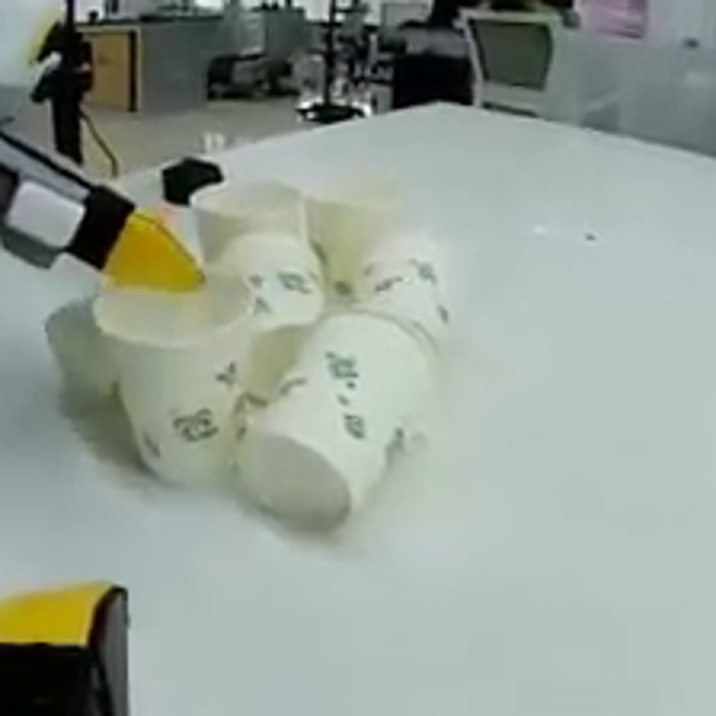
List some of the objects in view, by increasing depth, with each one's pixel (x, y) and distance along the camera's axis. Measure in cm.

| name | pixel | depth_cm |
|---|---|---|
| white paper cup | [311, 455] | 25.0 |
| white paper cup | [180, 359] | 25.5 |
| white paper cup | [282, 276] | 36.1 |
| white paper cup | [404, 279] | 37.6 |
| white paper cup | [225, 212] | 41.0 |
| white paper cup | [346, 218] | 41.8 |
| white office chair | [513, 52] | 224.9 |

